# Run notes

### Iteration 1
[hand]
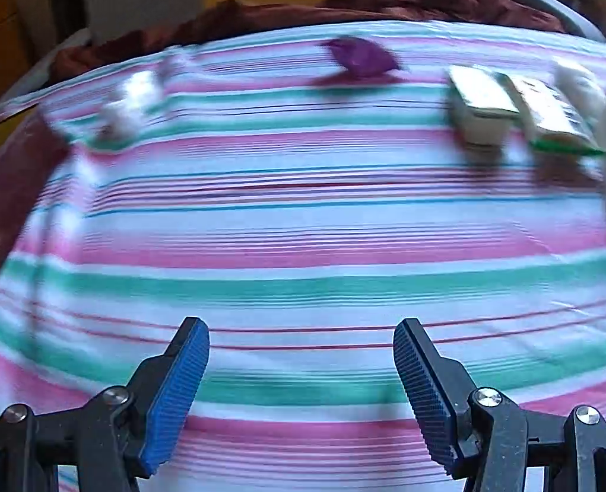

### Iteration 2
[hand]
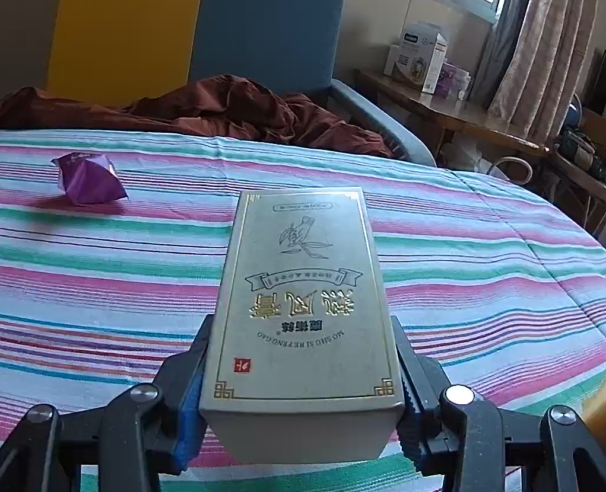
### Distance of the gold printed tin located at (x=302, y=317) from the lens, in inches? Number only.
4.0

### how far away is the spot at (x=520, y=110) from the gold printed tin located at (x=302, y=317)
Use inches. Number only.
62.7

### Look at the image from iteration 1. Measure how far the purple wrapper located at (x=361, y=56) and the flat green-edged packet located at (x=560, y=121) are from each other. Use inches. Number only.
6.2

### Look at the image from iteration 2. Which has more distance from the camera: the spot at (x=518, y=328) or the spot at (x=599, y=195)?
spot at (x=599, y=195)

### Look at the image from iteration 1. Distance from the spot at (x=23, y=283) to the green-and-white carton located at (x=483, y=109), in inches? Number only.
11.8

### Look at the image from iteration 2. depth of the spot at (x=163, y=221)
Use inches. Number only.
9.8

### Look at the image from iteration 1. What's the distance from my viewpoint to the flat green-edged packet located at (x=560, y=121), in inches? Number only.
7.4

